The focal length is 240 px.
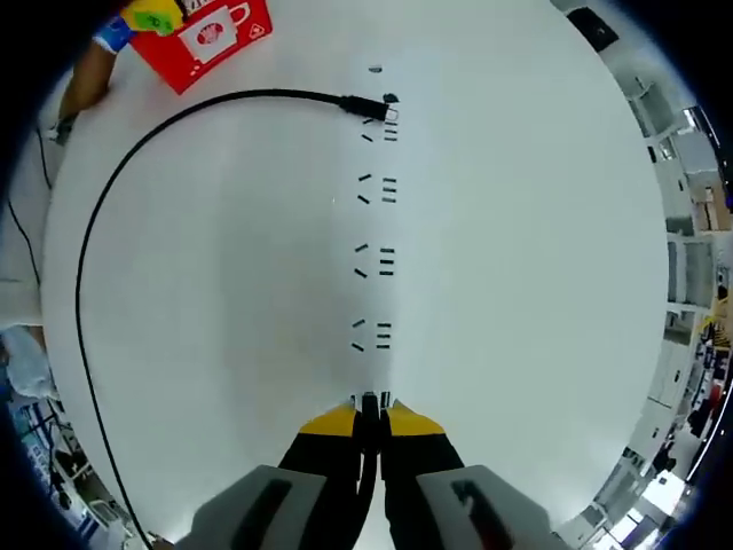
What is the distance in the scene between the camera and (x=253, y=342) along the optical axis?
0.135 m

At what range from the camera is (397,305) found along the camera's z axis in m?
0.140

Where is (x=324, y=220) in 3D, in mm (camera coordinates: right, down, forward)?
(-25, -39, 133)

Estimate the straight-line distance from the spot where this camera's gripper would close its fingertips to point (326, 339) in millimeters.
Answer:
45

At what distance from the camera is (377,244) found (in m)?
0.136

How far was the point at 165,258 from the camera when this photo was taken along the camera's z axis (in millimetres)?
126

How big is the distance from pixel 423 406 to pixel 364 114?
0.195 meters

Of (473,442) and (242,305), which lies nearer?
(242,305)

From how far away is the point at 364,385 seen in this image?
14.2 cm

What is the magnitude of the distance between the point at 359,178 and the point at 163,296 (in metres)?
0.158

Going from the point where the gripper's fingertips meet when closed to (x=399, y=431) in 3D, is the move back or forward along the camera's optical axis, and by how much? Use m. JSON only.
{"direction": "back", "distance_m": 0.049}

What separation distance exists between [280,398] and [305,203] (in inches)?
4.84

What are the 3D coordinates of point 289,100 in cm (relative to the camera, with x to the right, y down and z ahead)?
(-5.5, -13.1, 12.3)

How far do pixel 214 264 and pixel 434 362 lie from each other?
6.00 inches

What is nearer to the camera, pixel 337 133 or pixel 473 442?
pixel 337 133

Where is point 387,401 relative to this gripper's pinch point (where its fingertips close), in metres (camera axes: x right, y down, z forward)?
(0.001, 0.017, 0.016)

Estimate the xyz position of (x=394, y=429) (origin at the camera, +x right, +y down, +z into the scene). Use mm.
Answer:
(10, 53, 80)

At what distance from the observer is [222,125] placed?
121 millimetres

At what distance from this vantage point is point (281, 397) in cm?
13.9

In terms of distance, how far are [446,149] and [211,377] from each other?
22.2cm

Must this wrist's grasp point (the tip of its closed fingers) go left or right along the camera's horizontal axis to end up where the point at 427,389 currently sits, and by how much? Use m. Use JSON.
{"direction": "right", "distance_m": 0.027}

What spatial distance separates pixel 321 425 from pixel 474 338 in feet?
0.359

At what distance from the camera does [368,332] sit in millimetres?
139

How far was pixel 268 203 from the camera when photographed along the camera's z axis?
12.9 cm

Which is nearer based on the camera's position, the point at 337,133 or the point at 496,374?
the point at 337,133
